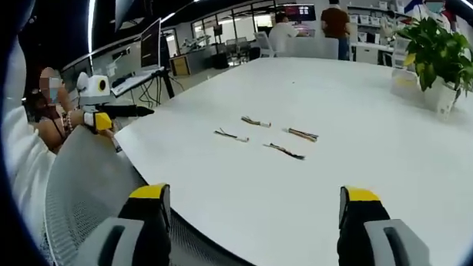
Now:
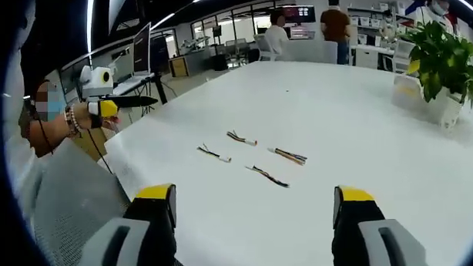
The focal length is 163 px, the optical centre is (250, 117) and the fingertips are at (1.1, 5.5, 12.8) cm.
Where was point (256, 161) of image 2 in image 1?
[273, 139]
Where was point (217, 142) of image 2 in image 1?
[233, 126]
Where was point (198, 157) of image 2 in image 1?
[216, 139]
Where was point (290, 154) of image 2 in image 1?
[302, 133]
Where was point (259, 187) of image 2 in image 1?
[276, 161]
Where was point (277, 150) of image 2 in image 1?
[290, 130]
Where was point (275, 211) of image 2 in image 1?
[294, 180]
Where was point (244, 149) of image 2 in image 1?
[260, 130]
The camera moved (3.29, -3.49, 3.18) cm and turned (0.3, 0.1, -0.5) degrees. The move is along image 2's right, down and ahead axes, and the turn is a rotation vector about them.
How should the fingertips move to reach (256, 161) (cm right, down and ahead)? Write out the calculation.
In image 1: (273, 139)
Lens distortion: small
Without the rotation = (273, 139) rotated by (-0.3, -0.1, 0.5) degrees = (273, 140)
Disparity in y = 140 - 161 = -21 px
Pixels from centre = 140 - 117 = 23 px
Depth = (focal length * move down - pixels from centre * move ahead) / disparity = (163 * (-3.49) - 23 * 3.18) / (-21) = (-568.87 - 73.14) / (-21) = -642.01 / (-21) = 30.6 cm
Right of the camera ~ 1.2 cm
Down from the camera ~ 8.5 cm
Offset = (right, down, depth) - fingertips = (1.2, 8.5, 30.6) - (1.1, 5.5, 12.8) = (0.1, 3.0, 17.8) cm
If I closed now, would that point be between the fingertips? no
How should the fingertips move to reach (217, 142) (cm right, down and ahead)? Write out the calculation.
In image 1: (233, 126)
Lens distortion: small
Without the rotation = (233, 126) rotated by (-0.3, -0.1, 0.5) degrees = (233, 127)
Disparity in x = 233 - 217 = 16 px
Pixels from centre = 233 - 250 = -17 px
Depth = (focal length * move right - pixels from centre * move ahead) / disparity = (163 * 3.29 - (-17) * 3.18) / 16 = (536.27 - (-54.06)) / 16 = 590.33 / 16 = 36.9 cm
Right of the camera ~ -7.7 cm
Down from the camera ~ 5.8 cm
Offset = (right, down, depth) - fingertips = (-7.7, 5.8, 36.9) - (1.1, 5.5, 12.8) = (-8.8, 0.3, 24.1) cm
If I closed now, would that point be between the fingertips? no
